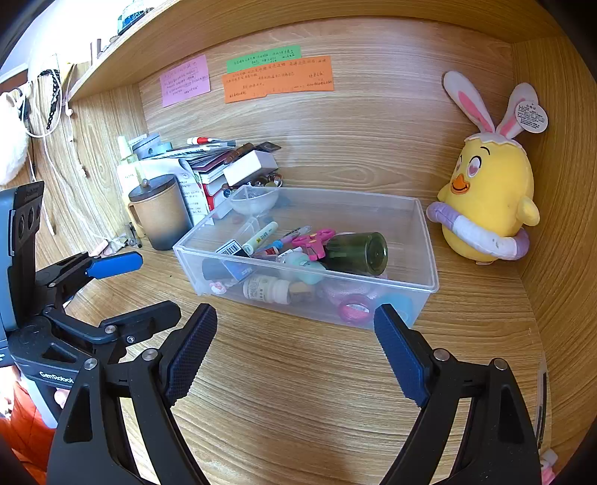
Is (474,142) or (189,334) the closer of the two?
(189,334)

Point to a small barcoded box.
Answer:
(230, 248)

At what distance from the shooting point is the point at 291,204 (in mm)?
331

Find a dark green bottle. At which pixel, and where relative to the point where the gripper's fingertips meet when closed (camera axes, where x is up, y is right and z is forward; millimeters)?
[358,254], offset (30, 59, 80)

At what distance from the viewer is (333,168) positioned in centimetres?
39.0

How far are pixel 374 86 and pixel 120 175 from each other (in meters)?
0.498

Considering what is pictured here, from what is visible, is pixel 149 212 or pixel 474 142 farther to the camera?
pixel 149 212

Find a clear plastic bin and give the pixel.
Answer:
(425,246)

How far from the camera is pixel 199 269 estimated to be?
0.238 m

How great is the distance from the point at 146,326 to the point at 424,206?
1.414ft

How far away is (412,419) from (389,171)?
360 millimetres

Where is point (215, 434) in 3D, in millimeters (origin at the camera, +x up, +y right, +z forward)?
(-156, -66, 137)

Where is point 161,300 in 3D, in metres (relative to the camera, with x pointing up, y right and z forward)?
(-0.072, -0.180, 0.269)

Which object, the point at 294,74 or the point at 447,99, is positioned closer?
the point at 447,99

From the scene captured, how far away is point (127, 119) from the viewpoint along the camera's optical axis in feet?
1.253

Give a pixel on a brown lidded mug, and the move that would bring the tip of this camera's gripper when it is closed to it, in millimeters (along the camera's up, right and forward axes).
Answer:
(161, 215), offset (88, -214, 193)

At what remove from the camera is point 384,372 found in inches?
6.75

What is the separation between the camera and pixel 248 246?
0.877 feet

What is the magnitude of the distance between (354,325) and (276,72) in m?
0.398

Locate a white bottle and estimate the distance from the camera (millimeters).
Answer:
[267, 288], 219 millimeters

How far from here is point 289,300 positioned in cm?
22.0

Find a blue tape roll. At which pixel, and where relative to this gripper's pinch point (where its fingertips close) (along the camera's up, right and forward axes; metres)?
(401,304), offset (-0.011, 0.088, 0.044)

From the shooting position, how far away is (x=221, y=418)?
150mm
